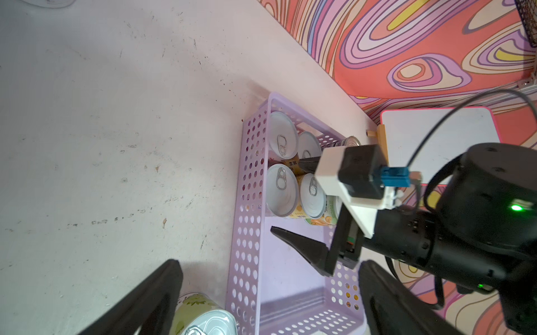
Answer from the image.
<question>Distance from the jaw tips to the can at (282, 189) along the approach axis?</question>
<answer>0.17 metres</answer>
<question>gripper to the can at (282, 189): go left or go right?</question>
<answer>Right</answer>
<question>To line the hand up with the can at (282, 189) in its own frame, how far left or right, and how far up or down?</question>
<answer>Right: 0.02 metres, down: 0.07 metres</answer>
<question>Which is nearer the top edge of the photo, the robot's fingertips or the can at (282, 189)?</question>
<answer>The can at (282, 189)</answer>
